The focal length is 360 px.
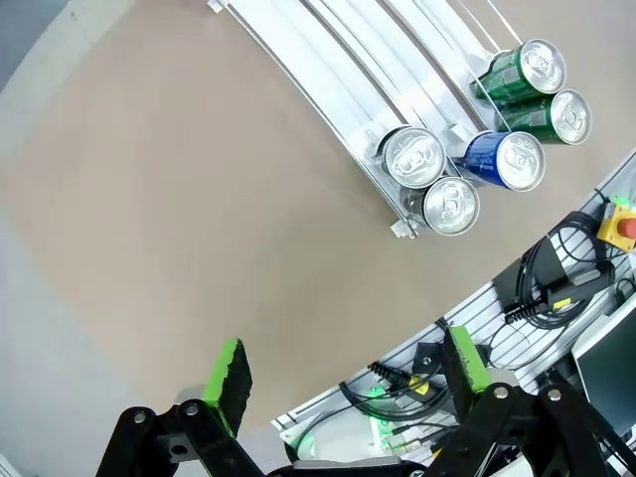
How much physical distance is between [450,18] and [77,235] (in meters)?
0.585

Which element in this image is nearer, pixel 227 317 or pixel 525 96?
pixel 525 96

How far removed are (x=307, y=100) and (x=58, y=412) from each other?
200.5 cm

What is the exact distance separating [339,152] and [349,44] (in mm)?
131

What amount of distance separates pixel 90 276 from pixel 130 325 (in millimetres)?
95

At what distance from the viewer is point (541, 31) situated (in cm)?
35.8

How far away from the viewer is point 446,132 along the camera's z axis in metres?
0.381

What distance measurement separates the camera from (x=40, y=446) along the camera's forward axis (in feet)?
4.950

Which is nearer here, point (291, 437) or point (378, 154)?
point (378, 154)

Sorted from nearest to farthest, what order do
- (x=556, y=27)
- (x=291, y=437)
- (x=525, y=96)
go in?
(x=525, y=96), (x=556, y=27), (x=291, y=437)

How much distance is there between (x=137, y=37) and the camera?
38.0 cm

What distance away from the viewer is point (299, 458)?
671 millimetres

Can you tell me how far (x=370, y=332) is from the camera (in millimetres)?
463

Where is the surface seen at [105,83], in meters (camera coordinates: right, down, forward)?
(-0.284, -0.214, 0.396)

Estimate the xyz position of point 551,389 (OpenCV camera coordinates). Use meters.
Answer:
(0.071, 0.044, 0.087)

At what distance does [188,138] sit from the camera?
41.1cm

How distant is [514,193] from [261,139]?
0.323 metres

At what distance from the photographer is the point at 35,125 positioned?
0.411 meters

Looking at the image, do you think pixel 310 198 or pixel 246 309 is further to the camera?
pixel 246 309

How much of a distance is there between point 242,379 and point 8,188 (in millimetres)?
589

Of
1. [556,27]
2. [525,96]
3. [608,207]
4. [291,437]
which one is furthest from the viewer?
[291,437]

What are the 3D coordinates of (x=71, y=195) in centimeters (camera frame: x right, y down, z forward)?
(-35.4, -6.8, 43.4)

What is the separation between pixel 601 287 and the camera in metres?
0.538
